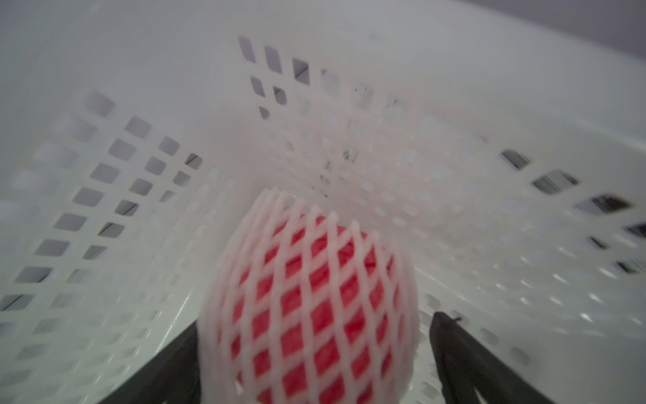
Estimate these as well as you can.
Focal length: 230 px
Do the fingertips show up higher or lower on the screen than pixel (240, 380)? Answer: The fingertips are higher in the shot.
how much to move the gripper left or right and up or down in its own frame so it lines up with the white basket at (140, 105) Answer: Move the gripper 2.8 inches left and 3.1 inches up.
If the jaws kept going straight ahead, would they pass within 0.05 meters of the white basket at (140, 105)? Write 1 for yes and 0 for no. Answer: 0
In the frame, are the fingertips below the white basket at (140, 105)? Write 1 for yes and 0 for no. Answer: 1.
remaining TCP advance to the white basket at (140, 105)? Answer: The white basket at (140, 105) is 1.2 inches ahead.
